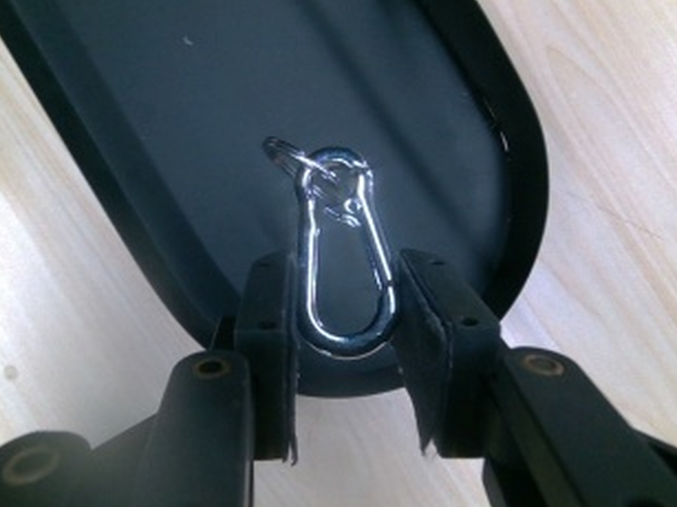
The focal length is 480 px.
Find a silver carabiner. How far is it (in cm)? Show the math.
Position in the image: (331, 173)
Edges: (317, 153), (357, 358)
Size in the image = sqrt((357 - 317)^2 + (358 - 153)^2) = 209 px
Actual size: about 4.8 cm
Distance from the camera = focal length * actual size / size in the image = 480 * 4.8 / 209 = 11.0 cm
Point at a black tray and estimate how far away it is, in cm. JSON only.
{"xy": [173, 80], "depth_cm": 20.2}
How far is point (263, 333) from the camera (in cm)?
7.6
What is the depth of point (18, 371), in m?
0.204
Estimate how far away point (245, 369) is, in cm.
7.1
